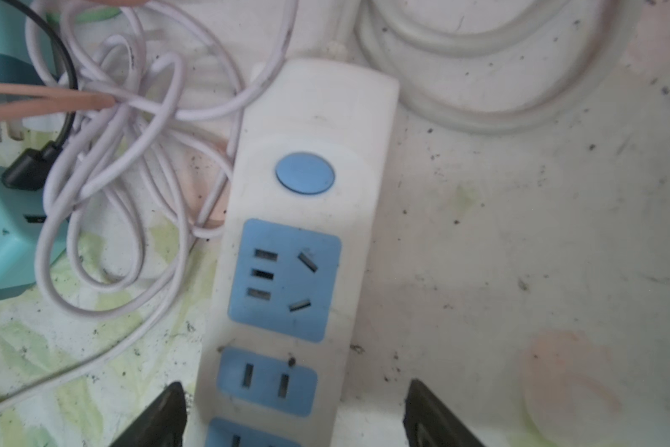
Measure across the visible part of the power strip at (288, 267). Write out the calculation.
Physical span: about 4.9 cm
Opposite edges: (219, 254), (362, 282)
Apparent span = sqrt((362 - 219)^2 + (282 - 254)^2) = 146 px
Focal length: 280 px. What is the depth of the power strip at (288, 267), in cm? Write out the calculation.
Distance from the camera = focal length * physical span / apparent span = 280 * 4.9 / 146 = 9.4 cm
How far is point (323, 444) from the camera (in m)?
0.095
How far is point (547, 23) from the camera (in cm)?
10.9
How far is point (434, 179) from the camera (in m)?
0.116
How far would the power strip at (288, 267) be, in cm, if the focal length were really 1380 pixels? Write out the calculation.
Distance from the camera = focal length * physical span / apparent span = 1380 * 4.9 / 146 = 46.3 cm
